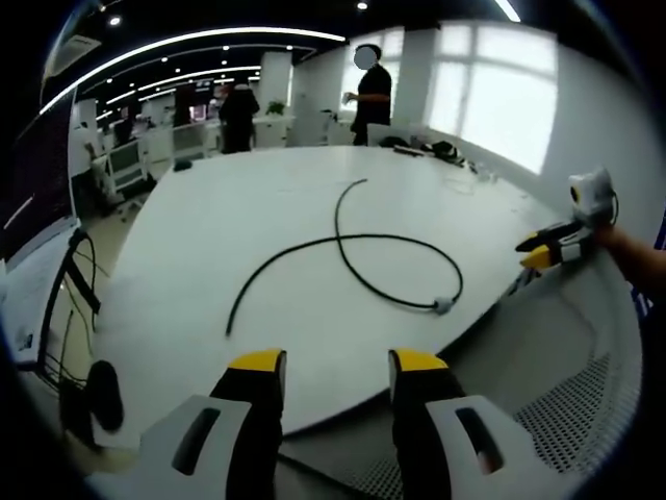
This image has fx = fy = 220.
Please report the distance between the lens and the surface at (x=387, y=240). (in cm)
around 46.0 centimetres
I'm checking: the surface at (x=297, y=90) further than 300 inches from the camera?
no
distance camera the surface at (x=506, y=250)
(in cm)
around 48.6 centimetres
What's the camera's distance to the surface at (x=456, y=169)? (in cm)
around 122.1 centimetres
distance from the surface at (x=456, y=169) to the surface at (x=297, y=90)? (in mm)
around 5203 millimetres
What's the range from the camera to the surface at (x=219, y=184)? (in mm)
around 638 millimetres
